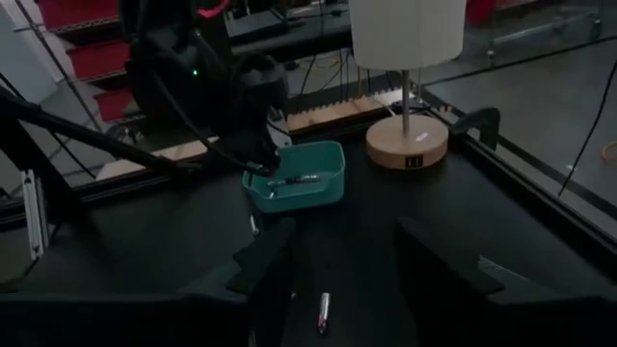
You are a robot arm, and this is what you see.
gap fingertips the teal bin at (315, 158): 42.3 centimetres.
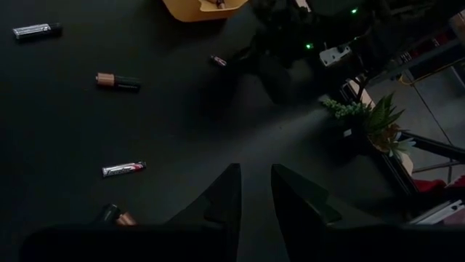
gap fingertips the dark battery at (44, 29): 29.0 centimetres.
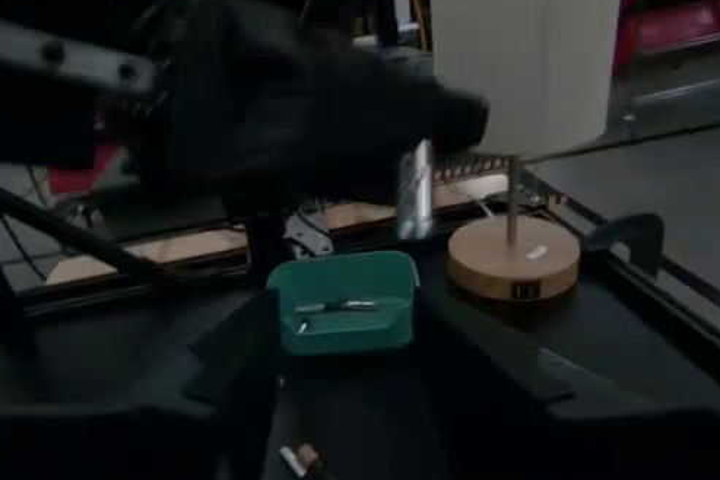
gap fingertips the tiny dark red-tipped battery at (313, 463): 30.3 centimetres.
